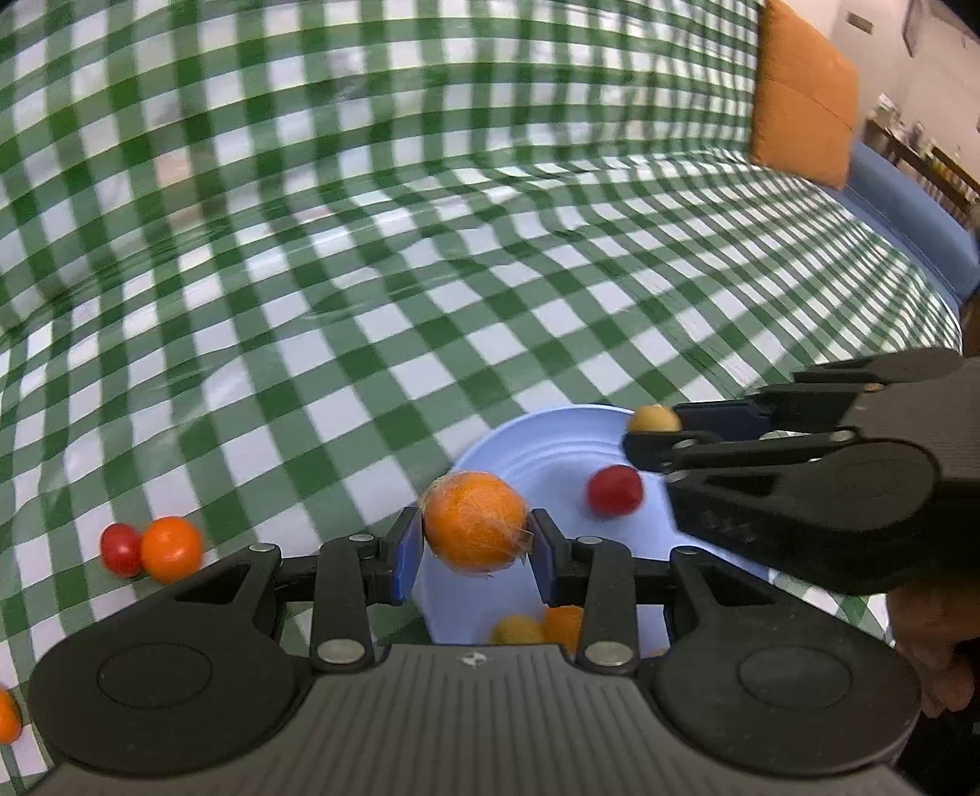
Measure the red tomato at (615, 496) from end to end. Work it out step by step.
Physical span ≈ 2.8 cm
Opposite edges: (615, 465), (615, 516)
Span in pixels = 516 - 465 = 51 px
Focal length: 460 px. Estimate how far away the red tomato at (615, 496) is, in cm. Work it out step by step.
Distance from the camera = focal length · physical span / span in pixels = 460 · 2.8 / 51 = 25.3 cm
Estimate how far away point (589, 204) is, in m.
0.47
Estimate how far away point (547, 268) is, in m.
0.38
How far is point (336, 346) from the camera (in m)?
0.30
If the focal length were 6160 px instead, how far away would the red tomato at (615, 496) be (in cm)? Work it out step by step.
Distance from the camera = focal length · physical span / span in pixels = 6160 · 2.8 / 51 = 338.2 cm
